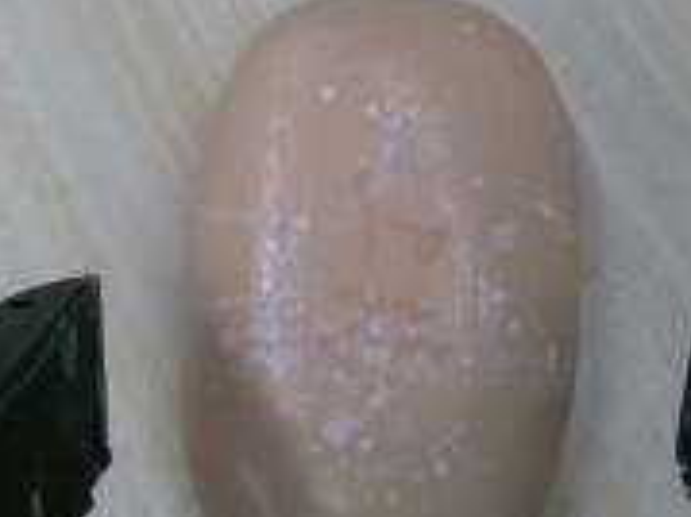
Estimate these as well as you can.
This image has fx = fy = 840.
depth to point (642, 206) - 5.7 inches.
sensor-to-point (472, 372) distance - 4.4 inches.
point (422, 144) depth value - 4.5 inches.
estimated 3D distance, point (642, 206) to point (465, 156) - 1.8 inches.
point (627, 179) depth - 5.7 inches.
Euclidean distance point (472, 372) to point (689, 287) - 2.1 inches.
